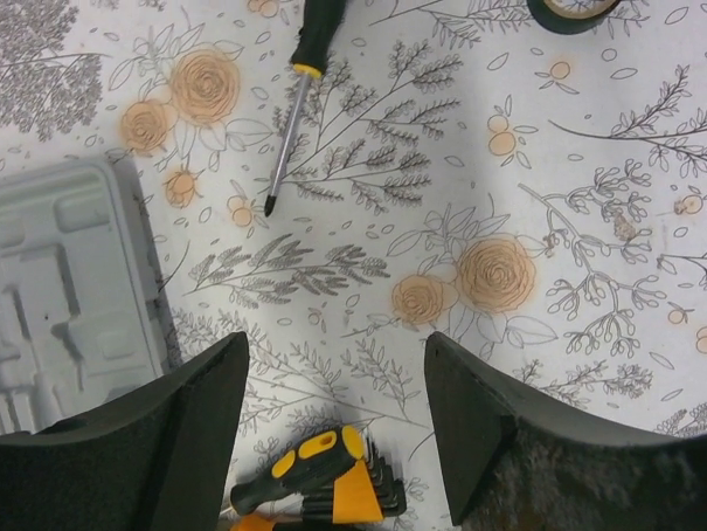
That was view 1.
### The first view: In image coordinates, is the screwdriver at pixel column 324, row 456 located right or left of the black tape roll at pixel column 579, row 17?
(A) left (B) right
(A) left

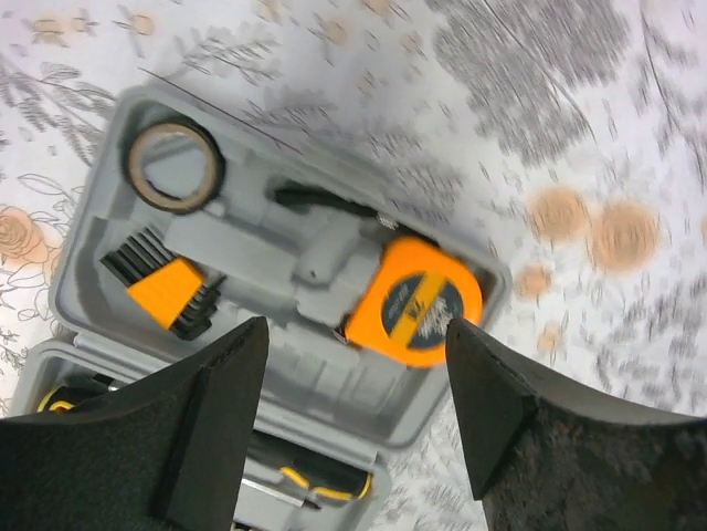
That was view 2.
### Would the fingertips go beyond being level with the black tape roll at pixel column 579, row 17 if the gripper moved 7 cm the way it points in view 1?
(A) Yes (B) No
(B) No

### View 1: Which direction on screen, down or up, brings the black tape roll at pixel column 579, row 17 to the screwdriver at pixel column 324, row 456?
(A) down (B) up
(A) down

